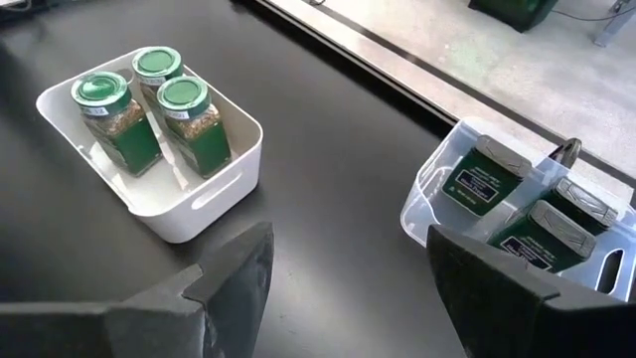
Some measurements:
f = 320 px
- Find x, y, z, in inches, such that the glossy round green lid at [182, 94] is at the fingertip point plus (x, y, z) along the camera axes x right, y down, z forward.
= [-5.4, -3.8, 7.2]
